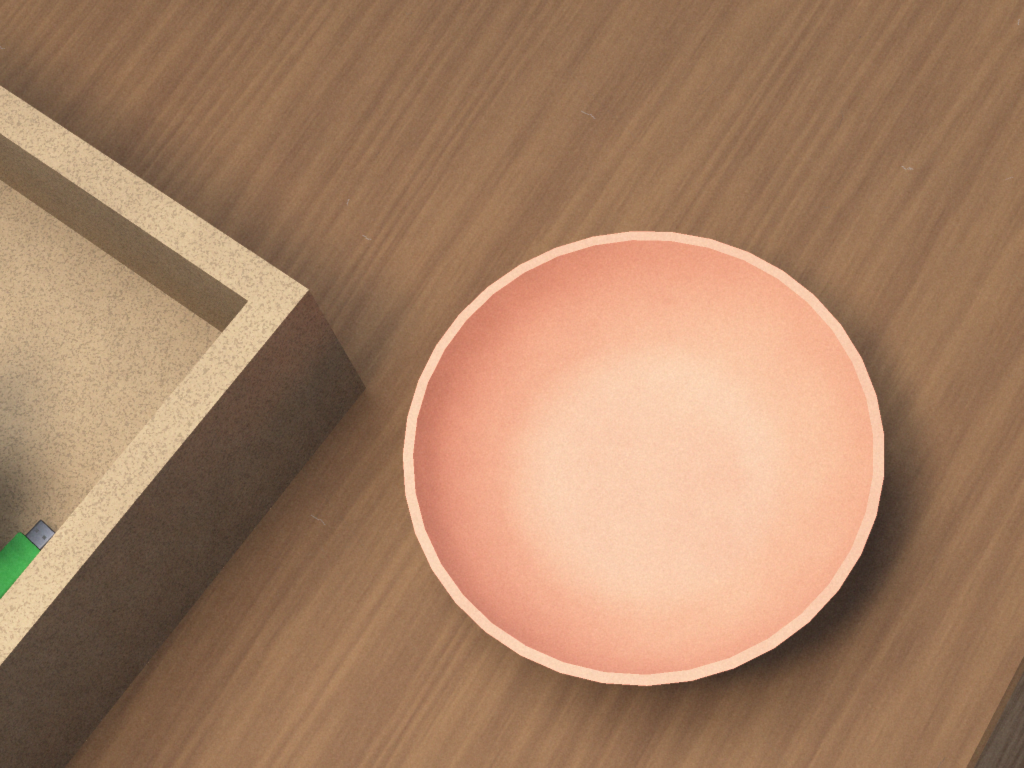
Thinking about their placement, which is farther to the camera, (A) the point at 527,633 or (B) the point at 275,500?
(B) the point at 275,500

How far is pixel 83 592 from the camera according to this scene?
418 millimetres

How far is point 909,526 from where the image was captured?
46.1 centimetres

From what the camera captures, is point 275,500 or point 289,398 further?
point 275,500

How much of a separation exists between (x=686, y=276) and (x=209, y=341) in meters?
0.159

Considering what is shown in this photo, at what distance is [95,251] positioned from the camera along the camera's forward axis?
529mm

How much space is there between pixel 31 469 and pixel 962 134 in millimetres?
322

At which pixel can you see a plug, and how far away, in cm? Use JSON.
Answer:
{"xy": [22, 553], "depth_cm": 48.6}

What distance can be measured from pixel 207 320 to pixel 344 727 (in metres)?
0.142

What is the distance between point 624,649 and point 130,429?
17.8 cm

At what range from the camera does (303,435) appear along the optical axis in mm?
480

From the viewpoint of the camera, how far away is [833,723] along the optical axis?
44.3cm

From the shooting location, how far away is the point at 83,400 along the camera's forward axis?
1.668 feet

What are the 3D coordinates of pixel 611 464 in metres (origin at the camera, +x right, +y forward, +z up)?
(0.031, 0.476, -0.025)

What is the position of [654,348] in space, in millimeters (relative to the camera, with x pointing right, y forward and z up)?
(45, 485, 11)

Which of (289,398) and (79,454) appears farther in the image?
(79,454)

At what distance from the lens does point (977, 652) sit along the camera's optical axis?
44.5 centimetres

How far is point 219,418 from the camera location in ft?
1.407
